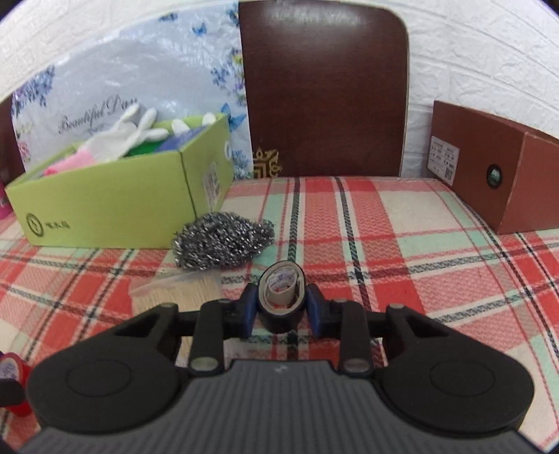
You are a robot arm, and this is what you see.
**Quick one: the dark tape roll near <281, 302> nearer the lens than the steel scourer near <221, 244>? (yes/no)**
Yes.

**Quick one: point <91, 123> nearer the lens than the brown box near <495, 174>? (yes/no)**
No.

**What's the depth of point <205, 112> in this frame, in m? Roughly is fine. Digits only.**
0.30

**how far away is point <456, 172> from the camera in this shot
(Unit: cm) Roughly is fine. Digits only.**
27

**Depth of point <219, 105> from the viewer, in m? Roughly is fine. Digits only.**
0.30

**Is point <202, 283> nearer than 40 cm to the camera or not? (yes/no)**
Yes.

